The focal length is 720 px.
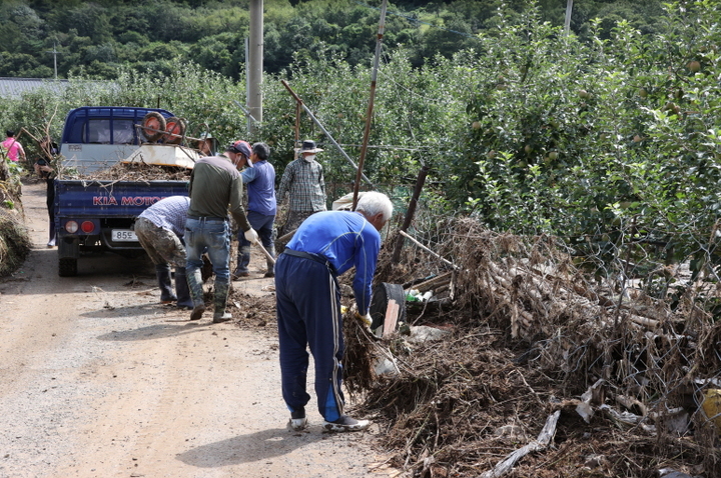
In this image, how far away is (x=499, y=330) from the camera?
5395 mm

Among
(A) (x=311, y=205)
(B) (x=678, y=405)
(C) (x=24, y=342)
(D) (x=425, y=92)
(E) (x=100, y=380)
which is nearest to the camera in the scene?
(B) (x=678, y=405)

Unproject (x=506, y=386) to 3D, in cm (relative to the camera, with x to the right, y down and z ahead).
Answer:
(93, 94, 457)

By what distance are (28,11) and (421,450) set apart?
3008 inches

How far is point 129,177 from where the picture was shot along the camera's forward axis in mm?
9852

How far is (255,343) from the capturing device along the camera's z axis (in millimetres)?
6973

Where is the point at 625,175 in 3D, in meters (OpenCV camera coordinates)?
(1.98, -0.47, 5.34)

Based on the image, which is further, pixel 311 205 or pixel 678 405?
pixel 311 205

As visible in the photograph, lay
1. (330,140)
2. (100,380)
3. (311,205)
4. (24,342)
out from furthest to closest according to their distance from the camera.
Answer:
1. (330,140)
2. (311,205)
3. (24,342)
4. (100,380)

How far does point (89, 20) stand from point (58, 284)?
224ft

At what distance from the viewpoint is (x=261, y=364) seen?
20.6 ft

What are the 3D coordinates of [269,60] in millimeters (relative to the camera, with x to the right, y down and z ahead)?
(-6315, -12455, 49875)

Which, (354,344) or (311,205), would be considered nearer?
(354,344)

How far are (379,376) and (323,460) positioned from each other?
97 cm

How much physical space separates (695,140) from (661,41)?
2.40m

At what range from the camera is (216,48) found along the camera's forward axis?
56.8 m

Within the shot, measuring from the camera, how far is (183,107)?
64.0 feet

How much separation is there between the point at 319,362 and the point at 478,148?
14.5 feet

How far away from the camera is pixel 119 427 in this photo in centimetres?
470

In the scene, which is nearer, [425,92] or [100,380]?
[100,380]

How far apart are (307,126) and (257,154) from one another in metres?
3.74

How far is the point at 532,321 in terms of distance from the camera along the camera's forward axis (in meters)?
5.11

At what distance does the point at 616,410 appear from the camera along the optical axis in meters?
4.00
